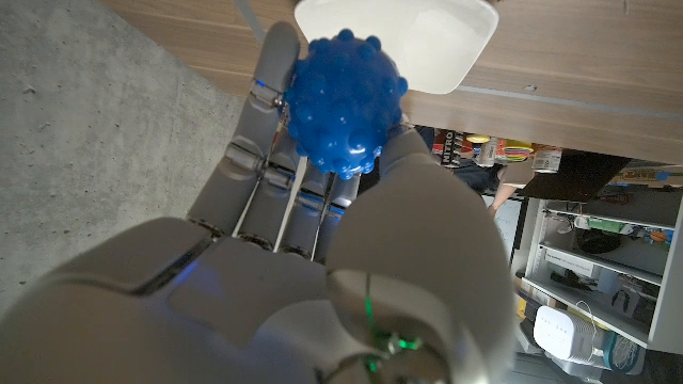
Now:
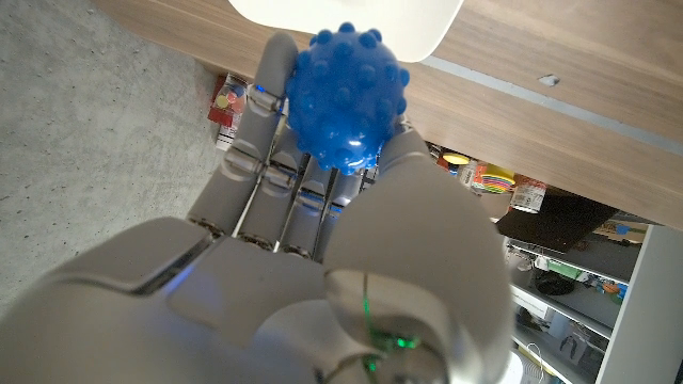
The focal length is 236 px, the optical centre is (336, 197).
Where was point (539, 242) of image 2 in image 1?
[565, 198]
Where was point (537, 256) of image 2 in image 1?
[576, 216]
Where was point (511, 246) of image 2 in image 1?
[547, 211]
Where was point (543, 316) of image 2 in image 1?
[590, 274]
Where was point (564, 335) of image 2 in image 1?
[614, 290]
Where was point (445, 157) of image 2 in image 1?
[468, 138]
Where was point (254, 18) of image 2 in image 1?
hidden
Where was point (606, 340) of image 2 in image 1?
[658, 289]
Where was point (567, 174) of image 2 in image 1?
[571, 137]
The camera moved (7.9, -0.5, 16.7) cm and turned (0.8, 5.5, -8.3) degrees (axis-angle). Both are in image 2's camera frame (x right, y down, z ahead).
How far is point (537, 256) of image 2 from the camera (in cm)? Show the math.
In image 1: (576, 216)
Lens distortion: small
Corrected for the turn = (576, 216) rotated by (-0.8, -5.5, 8.3) degrees = (530, 248)
Parallax in y = 248 - 256 = -8 px, too small to triangulate
Estimated depth ≈ 189.0 cm
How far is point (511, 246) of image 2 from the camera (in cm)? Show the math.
In image 1: (547, 211)
Lens distortion: small
Corrected for the turn = (547, 211) rotated by (-0.8, -5.5, 8.3) degrees = (506, 240)
Parallax in y = 240 - 246 = -6 px, too small to triangulate
Estimated depth ≈ 211.4 cm
